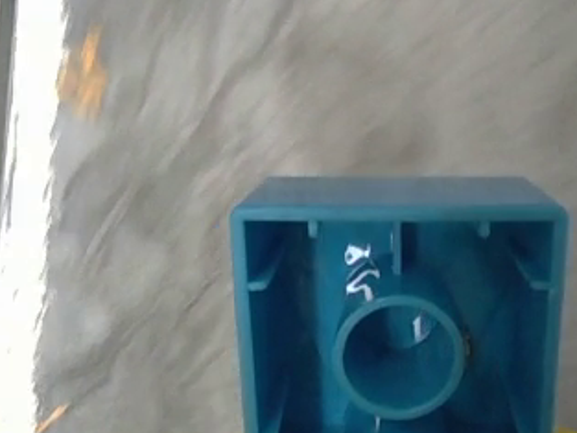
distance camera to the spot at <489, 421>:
76 millimetres
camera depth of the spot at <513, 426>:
75 millimetres
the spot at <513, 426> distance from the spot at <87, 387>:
102 millimetres
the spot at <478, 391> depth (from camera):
76 millimetres
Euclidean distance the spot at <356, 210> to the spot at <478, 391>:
27 millimetres
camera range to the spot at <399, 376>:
73 millimetres
